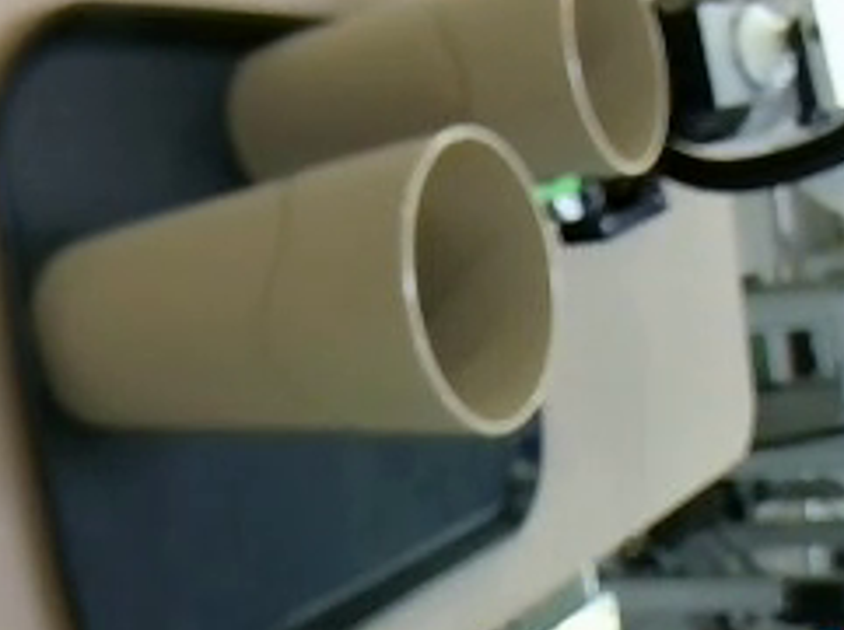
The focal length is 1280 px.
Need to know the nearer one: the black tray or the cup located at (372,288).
The cup
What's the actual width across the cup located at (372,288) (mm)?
About 72 millimeters
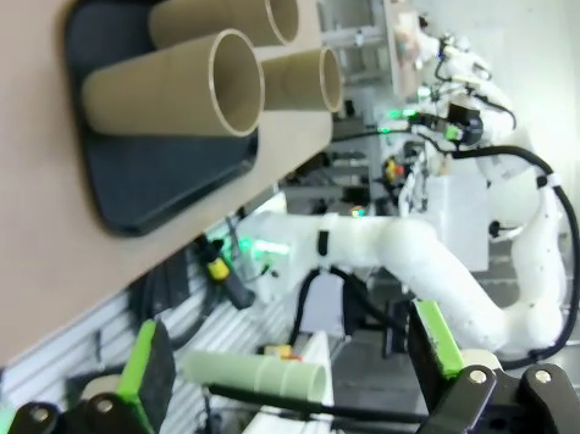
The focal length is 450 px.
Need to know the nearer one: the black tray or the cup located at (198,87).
The cup
